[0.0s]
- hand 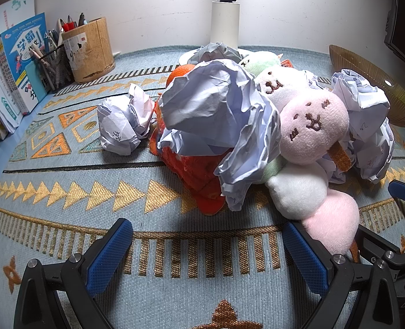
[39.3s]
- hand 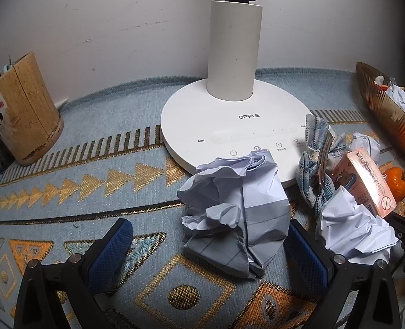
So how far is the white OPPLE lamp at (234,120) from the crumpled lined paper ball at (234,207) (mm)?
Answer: My estimate is 93 mm.
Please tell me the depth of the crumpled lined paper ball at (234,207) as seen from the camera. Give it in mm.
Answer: Looks like 81 mm.
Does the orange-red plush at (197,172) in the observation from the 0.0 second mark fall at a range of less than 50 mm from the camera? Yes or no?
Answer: no
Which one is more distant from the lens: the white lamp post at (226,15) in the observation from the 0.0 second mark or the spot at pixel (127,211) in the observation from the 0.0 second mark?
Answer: Probably the white lamp post at (226,15) in the observation from the 0.0 second mark.
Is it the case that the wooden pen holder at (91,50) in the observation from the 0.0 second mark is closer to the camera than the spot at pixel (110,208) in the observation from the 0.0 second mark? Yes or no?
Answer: no
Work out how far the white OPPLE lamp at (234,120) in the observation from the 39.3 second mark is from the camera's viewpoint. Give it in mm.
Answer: It's about 152 mm away.
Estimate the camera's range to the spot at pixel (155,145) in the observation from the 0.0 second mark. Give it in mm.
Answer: It's roughly 153 mm from the lens.
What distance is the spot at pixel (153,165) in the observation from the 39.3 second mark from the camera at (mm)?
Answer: 143 mm.
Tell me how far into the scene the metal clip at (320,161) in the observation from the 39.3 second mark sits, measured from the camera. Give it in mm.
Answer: It's about 105 mm away.
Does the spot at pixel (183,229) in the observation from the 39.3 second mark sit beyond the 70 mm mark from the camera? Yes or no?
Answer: yes
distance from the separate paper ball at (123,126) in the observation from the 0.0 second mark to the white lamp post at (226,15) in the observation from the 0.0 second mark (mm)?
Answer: My estimate is 242 mm.
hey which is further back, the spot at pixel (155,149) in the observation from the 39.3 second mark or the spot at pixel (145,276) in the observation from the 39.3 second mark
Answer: The spot at pixel (155,149) in the observation from the 39.3 second mark is the more distant one.
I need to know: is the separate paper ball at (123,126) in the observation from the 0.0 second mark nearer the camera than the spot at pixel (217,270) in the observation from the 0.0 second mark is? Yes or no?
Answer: no
